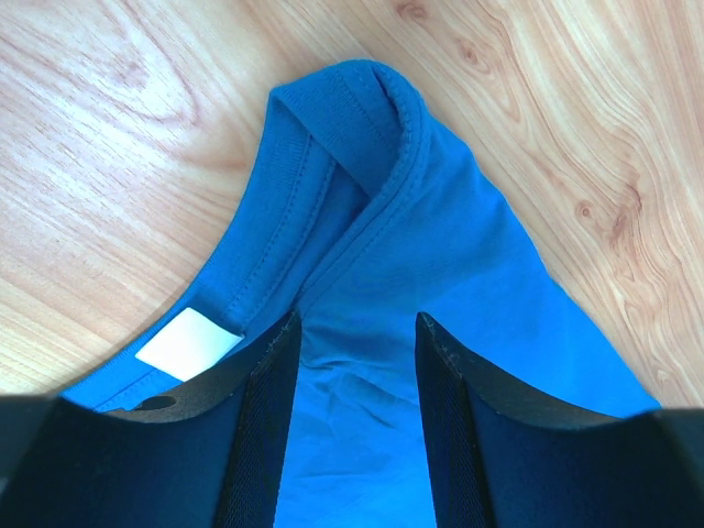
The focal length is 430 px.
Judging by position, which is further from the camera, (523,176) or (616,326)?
(616,326)

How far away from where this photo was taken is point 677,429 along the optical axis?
1.27 inches

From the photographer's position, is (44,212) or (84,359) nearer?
(44,212)

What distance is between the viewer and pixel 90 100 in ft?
0.365

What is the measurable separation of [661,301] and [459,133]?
0.132 meters

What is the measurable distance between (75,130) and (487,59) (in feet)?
0.392

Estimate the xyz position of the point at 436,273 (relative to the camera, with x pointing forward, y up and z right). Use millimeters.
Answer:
(150, -2, 27)

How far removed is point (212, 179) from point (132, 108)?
0.090 feet

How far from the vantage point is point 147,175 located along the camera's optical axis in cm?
12.2

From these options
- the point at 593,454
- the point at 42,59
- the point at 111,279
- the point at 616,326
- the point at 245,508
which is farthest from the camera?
the point at 616,326

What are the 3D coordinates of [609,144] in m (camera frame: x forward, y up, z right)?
(0.152, 0.044, 0.090)

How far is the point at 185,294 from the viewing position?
0.138 metres

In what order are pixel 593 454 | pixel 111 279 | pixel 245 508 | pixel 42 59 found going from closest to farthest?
pixel 593 454 < pixel 245 508 < pixel 42 59 < pixel 111 279

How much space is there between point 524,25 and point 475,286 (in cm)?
8.5

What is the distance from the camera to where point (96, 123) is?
0.373 ft

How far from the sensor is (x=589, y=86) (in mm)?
141

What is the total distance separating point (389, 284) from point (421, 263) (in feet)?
0.043

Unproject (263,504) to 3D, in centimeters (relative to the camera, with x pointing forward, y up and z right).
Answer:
(9.6, -5.3, -2.2)

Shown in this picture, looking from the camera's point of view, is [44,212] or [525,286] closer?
[44,212]

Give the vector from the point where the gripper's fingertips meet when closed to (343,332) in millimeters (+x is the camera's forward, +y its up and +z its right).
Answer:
(5, -3, -5)

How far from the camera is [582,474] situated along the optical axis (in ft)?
0.148

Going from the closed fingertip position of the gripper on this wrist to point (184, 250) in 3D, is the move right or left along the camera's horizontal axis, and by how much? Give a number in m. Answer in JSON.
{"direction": "left", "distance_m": 0.054}

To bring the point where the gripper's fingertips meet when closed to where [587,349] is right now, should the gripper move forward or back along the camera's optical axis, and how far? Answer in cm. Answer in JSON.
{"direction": "forward", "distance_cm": 3.9}

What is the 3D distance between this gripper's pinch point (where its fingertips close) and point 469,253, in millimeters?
47

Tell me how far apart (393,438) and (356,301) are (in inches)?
2.89

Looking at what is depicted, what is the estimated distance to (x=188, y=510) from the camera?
6.0 centimetres

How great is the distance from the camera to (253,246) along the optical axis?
13.7 centimetres
